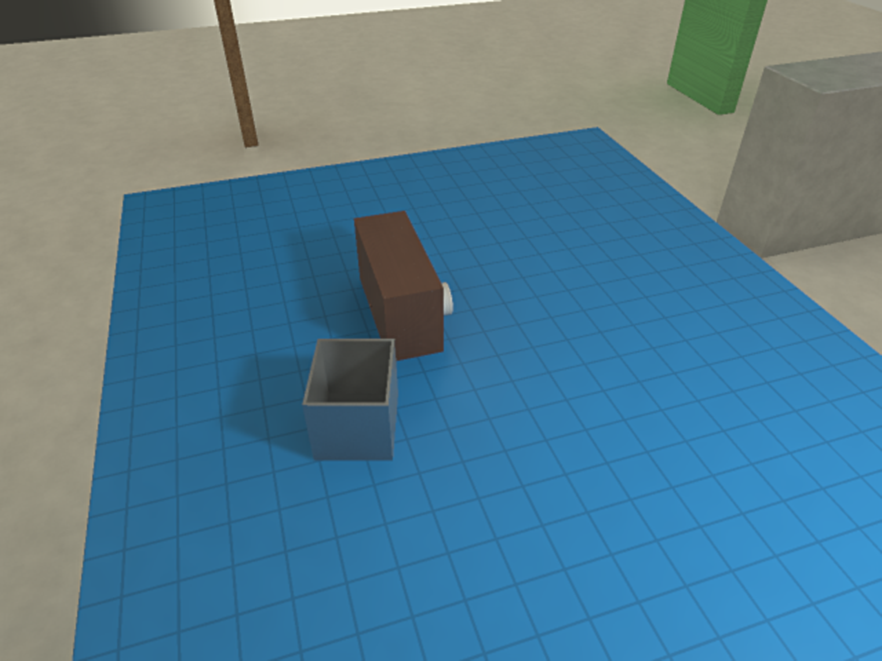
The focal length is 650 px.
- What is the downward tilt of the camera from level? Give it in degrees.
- 40°
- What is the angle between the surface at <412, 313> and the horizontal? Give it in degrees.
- 90°
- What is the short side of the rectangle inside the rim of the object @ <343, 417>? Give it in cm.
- 7 centimeters
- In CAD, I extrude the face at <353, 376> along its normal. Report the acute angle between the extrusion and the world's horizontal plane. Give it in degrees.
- 0°
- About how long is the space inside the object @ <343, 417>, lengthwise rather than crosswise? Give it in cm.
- 9 centimeters
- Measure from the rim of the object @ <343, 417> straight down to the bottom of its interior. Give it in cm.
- 8 centimeters
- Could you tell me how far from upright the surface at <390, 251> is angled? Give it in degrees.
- 90°
